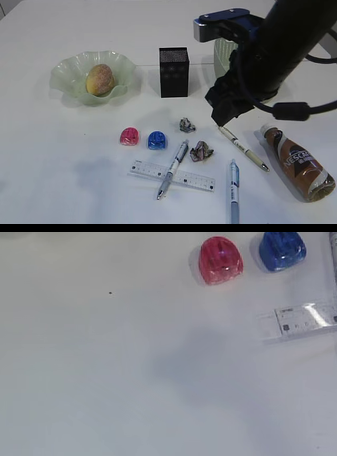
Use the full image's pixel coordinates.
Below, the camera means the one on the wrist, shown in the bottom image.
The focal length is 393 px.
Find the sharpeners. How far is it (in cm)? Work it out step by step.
Position in the image: (220, 260)
Endpoints: (210, 237), (227, 280)
Size in the image = sqrt((227 - 210)**2 + (280 - 237)**2) = 46 px
Actual size ~ 4.2 cm
Distance from the camera = focal length * actual size / size in the image = 393 * 4.2 / 46 = 35.9 cm
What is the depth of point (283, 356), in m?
0.355
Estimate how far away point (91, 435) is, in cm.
33.3
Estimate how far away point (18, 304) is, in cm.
36.1
